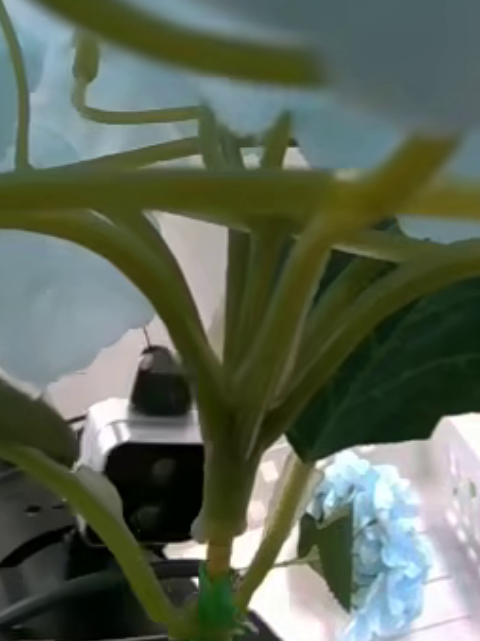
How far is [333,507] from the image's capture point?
647mm

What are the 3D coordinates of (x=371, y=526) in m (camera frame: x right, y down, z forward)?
(0.106, 0.167, 0.609)

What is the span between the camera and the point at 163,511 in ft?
0.77

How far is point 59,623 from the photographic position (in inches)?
8.67

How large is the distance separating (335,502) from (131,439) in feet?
1.53

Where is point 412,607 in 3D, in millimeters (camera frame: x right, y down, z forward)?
(134, 225, 588)

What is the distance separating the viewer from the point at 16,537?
26.7cm

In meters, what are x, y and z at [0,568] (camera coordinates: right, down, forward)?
(-0.084, 0.087, 0.256)

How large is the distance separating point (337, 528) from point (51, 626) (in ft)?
1.40

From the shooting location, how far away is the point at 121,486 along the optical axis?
0.732ft

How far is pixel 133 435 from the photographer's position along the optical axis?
21.9 centimetres

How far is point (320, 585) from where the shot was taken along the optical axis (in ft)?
2.21

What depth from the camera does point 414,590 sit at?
0.59m

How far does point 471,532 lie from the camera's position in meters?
0.66
